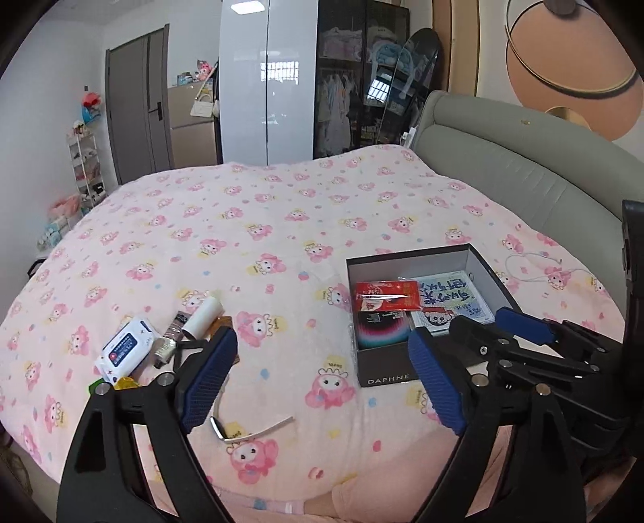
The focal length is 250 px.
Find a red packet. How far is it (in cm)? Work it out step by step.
Position in the image: (383, 297)
Edge pixels: (355, 296), (419, 295)
Apparent size = sqrt((419 - 355)^2 + (296 - 295)^2) = 64 px
Actual size ≈ 13.2 cm
Distance from the camera = focal length * actual size / apparent size = 250 * 13.2 / 64 = 51.6 cm
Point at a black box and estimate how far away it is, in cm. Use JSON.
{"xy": [381, 365], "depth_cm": 33.9}
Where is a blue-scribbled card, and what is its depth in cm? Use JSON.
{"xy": [448, 295], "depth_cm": 45.8}
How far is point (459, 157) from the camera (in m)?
0.949
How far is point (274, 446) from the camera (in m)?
0.278
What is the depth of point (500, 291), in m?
0.368
